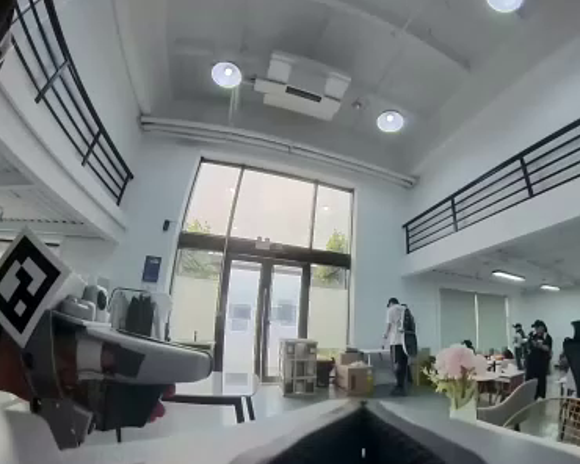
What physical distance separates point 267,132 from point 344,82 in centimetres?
196.6

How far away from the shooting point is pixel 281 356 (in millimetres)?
3671

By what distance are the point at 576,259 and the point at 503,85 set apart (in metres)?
3.619

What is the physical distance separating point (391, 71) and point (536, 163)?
3.153 meters

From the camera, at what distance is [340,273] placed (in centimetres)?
493.2

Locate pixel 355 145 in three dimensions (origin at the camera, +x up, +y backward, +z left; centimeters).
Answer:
(212.9, -556.0, -145.3)

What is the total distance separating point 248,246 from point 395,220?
3.399m

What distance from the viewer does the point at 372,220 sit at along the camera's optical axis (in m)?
5.252

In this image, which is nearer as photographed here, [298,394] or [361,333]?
[298,394]

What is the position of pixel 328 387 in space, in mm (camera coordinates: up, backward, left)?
(-2770, -3634, -552)

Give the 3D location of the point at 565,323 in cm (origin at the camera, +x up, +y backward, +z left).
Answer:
(-208.9, -317.3, -712.5)

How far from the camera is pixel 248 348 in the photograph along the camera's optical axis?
167.41 inches

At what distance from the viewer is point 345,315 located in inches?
181.45

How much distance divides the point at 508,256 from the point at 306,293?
412.2 cm

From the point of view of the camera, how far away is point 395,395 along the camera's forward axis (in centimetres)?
316.0

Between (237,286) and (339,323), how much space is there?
217.9 centimetres

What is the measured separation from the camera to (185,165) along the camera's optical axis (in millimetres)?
5259

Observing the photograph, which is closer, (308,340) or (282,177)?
(308,340)

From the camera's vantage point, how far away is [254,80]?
4.464 meters

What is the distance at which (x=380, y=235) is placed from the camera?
5.136m

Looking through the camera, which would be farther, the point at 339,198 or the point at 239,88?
the point at 339,198
